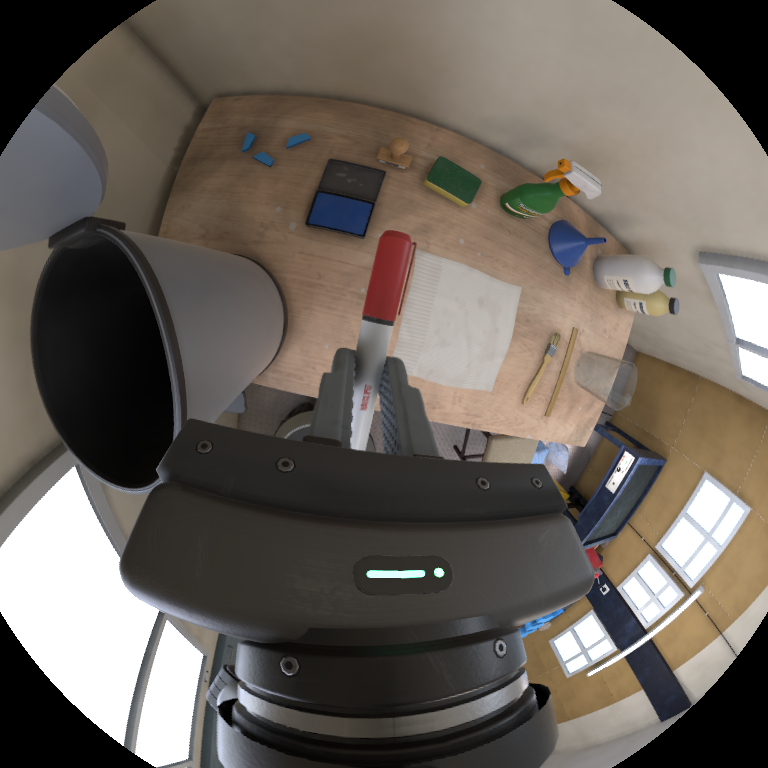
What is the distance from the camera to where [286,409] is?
1.450 metres

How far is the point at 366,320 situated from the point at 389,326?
1.2 centimetres

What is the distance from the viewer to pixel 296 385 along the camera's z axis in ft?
1.665

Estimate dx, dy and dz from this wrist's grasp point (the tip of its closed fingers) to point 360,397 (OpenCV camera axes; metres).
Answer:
(-0.003, 0.016, -0.008)

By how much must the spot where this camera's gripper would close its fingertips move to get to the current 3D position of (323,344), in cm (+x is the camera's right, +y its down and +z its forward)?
(-10.3, -6.4, 33.6)

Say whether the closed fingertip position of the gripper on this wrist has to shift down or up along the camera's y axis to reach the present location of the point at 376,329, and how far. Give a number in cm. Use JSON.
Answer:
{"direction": "up", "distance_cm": 1.8}

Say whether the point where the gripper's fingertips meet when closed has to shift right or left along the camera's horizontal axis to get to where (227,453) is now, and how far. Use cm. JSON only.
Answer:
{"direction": "left", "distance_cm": 2.7}

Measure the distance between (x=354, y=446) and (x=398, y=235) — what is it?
118mm

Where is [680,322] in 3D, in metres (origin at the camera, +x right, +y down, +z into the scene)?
(1.287, -0.267, 0.628)

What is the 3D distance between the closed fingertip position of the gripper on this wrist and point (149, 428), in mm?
328

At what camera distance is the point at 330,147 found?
1.175ft

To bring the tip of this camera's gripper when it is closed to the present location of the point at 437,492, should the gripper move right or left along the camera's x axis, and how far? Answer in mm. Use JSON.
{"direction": "right", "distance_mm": 22}

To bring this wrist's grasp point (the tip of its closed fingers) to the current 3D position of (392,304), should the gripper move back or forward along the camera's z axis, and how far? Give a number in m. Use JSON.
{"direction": "back", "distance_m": 0.021}

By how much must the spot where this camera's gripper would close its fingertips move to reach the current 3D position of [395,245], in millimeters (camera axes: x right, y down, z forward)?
(15, -59, -31)

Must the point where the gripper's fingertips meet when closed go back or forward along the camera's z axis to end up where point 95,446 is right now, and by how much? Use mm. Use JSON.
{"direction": "forward", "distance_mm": 22}

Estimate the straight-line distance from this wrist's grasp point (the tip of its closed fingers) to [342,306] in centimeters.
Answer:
34.9

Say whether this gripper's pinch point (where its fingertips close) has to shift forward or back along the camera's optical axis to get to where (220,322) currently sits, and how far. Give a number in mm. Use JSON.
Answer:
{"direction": "forward", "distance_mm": 54}

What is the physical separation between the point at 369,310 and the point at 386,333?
0.015 m

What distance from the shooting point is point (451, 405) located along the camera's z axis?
564 mm

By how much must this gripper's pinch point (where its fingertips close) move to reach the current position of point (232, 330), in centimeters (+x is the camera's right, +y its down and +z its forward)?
(-13.9, -4.3, 7.9)
